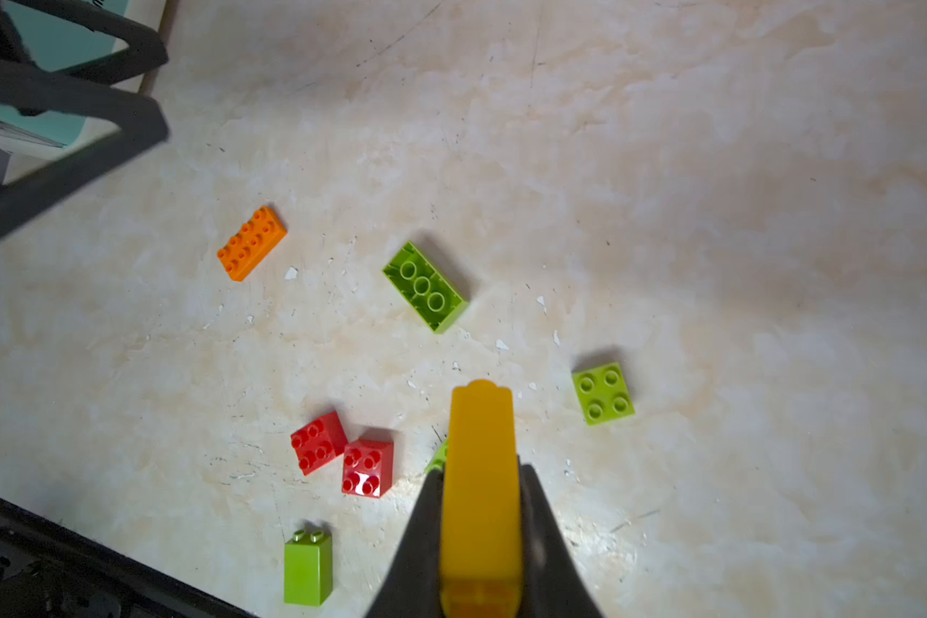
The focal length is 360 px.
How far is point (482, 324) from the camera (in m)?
0.281
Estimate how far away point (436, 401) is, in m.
0.282
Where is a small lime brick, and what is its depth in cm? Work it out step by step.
Location: (601, 389)
Edges: (579, 400), (626, 387)
Apparent span = √((626 - 579)² + (400 - 387)²) = 49 px
True span ≈ 3.1 cm
Depth = focal length × true span / apparent span = 360 × 3.1 / 49 = 22.8 cm
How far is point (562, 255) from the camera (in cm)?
27.3
